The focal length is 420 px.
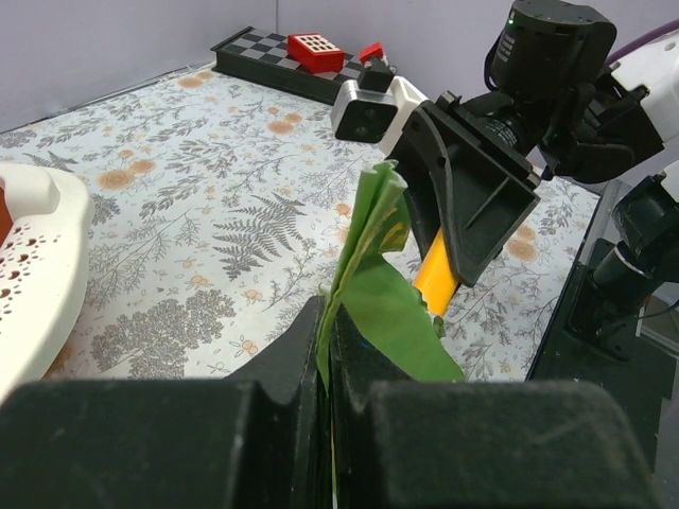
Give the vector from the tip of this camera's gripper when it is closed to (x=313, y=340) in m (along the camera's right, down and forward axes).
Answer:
(-0.003, 0.002, -0.049)

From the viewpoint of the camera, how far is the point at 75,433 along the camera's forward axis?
3.0 cm

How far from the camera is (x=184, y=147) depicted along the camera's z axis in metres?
0.592

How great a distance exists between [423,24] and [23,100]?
65.6cm

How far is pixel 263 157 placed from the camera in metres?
0.604

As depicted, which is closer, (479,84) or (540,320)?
(540,320)

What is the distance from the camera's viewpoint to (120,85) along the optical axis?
69.9cm

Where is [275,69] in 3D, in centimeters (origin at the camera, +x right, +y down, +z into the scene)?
(-9.9, -33.6, 73.7)

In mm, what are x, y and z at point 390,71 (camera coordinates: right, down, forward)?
(43, -134, 298)

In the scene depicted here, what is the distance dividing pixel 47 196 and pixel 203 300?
0.163m

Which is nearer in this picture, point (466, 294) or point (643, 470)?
point (643, 470)

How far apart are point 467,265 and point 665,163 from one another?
632mm

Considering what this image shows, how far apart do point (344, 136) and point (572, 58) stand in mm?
168

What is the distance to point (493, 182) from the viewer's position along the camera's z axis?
26.6cm

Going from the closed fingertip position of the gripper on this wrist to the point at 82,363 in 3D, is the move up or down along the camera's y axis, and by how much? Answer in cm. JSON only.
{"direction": "down", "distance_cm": 7.2}

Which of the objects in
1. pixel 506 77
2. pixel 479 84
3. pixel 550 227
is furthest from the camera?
pixel 479 84

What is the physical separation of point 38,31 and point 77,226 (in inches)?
17.13

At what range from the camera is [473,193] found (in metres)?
0.264

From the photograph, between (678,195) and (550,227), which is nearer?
(678,195)

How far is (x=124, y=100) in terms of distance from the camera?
658 millimetres

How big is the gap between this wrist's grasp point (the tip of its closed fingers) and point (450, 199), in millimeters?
139

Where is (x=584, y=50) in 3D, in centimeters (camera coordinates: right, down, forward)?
(17.5, -14.4, 28.5)

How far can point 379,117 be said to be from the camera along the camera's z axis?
313 millimetres

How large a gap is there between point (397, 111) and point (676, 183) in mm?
302

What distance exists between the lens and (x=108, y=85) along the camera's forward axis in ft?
2.240

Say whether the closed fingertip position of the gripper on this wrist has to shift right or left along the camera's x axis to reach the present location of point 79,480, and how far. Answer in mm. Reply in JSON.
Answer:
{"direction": "left", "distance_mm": 16}

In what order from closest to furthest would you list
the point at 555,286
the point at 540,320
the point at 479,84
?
the point at 540,320 → the point at 555,286 → the point at 479,84
